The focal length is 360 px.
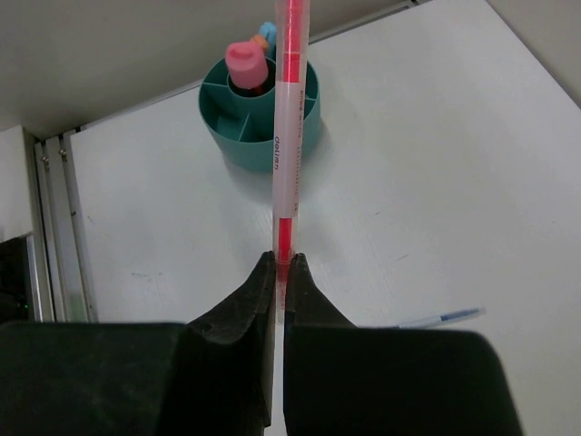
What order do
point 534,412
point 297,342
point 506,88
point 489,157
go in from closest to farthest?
point 297,342 → point 534,412 → point 489,157 → point 506,88

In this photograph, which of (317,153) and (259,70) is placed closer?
(259,70)

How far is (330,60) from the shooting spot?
0.557 meters

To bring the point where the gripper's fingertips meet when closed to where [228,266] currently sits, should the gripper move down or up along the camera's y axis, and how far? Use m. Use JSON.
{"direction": "down", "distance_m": 0.046}

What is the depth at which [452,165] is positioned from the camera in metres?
0.472

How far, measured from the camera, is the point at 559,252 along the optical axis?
41.8 cm

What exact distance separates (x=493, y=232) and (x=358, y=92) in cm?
27.1

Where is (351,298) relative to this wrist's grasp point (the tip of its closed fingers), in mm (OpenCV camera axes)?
(69, 79, 273)

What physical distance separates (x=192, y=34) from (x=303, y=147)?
26.4 centimetres

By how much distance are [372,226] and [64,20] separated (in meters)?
0.481

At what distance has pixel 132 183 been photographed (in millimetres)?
510

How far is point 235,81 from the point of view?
390 mm

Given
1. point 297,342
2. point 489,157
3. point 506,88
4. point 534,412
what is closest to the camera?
point 297,342

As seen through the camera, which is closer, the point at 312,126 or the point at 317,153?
the point at 312,126

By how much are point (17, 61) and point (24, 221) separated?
0.717 ft

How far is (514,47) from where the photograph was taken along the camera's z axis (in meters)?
0.532

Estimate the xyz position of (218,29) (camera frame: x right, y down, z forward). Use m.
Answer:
(-0.125, -0.289, 0.550)

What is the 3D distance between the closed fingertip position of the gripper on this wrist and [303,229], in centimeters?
31.1

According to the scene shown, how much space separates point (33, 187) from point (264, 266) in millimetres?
555

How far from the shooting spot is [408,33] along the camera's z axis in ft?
1.846

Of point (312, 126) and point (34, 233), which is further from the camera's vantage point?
point (34, 233)

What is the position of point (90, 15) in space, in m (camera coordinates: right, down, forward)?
(-0.275, -0.264, 0.466)

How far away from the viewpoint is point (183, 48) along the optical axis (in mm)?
553

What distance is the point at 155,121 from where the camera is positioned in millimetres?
546

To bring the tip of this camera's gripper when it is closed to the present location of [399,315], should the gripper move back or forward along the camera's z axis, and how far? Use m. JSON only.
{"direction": "forward", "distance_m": 0.261}

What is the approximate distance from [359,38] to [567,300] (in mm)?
465

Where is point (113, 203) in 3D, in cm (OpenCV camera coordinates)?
(-26.1, -1.6, 50.0)
